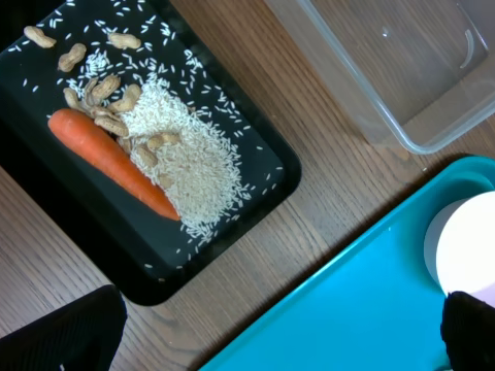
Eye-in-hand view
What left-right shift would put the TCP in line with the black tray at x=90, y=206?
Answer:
The lateral offset of the black tray at x=90, y=206 from the gripper fingertips is 17.9 centimeters left.
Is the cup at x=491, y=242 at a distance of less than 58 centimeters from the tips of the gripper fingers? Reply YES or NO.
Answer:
YES
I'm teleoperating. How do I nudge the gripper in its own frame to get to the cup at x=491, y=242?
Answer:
In the gripper's own frame, the offset from the fingertips to the cup at x=491, y=242 is 20.7 centimeters right, 12.5 centimeters down and 20.3 centimeters forward.
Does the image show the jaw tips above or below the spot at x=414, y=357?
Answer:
The jaw tips appear above the spot at x=414, y=357 in the image.
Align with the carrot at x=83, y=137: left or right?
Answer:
The lateral correction needed for the carrot at x=83, y=137 is to the left.
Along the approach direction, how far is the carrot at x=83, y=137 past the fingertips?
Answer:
The fingertips would come level with the carrot at x=83, y=137 after a forward move of 19.7 centimeters.
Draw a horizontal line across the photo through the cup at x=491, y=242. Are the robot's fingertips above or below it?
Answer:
In the photo, the robot's fingertips are below the cup at x=491, y=242.
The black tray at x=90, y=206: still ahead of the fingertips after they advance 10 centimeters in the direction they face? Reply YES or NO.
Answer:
YES
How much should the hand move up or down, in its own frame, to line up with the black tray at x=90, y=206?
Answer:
For the arm to point straight at the black tray at x=90, y=206, its up/down shift in the gripper frame is 7.9 centimeters down.
